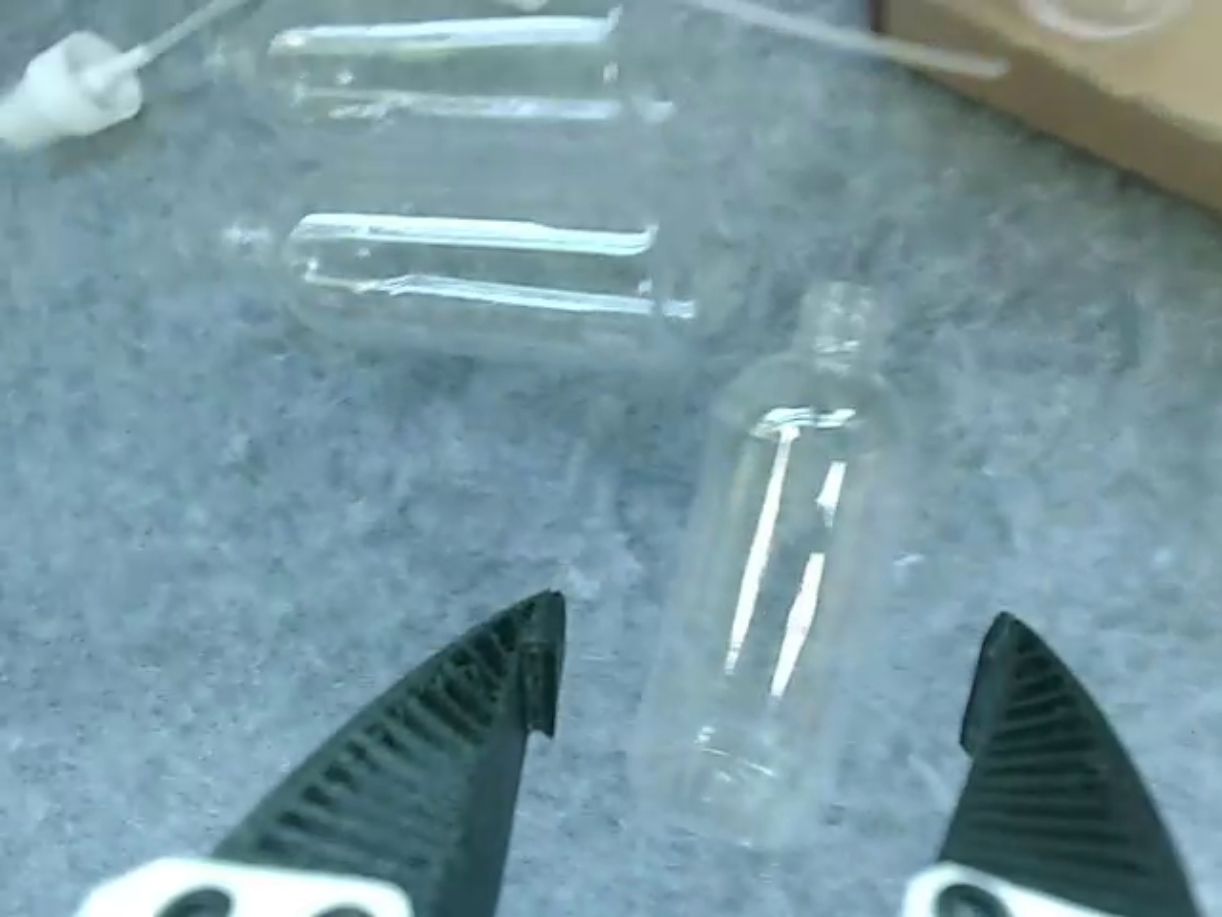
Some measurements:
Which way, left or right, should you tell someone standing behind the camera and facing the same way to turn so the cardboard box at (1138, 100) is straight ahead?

right

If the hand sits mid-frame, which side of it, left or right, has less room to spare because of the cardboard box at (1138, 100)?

right

